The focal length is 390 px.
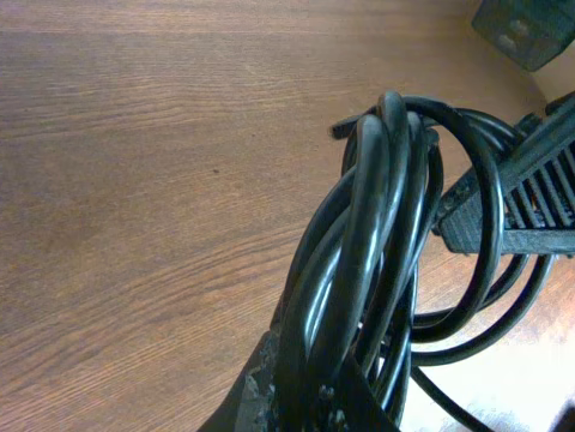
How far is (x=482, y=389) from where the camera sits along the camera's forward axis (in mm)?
421

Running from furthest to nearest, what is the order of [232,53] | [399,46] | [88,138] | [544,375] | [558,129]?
[399,46]
[544,375]
[232,53]
[88,138]
[558,129]

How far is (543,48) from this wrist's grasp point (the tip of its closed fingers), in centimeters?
17.5

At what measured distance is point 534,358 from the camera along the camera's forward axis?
18.91 inches

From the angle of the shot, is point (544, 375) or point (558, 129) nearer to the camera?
point (558, 129)

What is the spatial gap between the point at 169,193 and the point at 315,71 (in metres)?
0.265

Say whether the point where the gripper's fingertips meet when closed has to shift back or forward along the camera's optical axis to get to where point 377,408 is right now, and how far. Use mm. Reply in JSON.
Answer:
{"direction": "back", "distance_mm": 35}

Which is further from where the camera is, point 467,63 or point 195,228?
point 467,63

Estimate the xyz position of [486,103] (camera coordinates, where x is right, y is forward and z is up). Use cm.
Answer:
(36.0, 67.9, 20.2)

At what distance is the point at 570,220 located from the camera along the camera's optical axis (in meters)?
0.135

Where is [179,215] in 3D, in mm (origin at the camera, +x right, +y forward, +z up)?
(-93, 343, 1)

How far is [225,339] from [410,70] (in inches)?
19.61

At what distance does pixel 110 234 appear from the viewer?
0.312 meters

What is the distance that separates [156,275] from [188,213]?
6.2cm

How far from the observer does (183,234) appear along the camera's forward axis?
13.33 inches

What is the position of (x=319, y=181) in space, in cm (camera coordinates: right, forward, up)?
(3.5, 42.8, 3.8)

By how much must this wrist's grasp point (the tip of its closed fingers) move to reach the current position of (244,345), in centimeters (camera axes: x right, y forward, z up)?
(-4.0, 23.0, -7.3)

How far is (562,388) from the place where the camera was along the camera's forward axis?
48.4cm

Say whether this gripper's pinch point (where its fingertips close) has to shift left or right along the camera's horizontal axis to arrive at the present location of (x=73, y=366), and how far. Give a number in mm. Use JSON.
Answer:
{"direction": "left", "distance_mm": 149}

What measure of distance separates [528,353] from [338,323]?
0.524 meters

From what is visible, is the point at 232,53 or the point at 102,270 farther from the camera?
the point at 232,53

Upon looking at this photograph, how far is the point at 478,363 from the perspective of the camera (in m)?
0.434

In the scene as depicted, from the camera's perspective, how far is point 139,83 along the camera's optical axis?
1.234 feet

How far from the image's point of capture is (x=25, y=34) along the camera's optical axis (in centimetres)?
34.5

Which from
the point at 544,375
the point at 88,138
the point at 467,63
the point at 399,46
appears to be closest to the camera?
the point at 88,138

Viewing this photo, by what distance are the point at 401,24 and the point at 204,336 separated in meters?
0.594

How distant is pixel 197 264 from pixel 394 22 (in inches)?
21.22
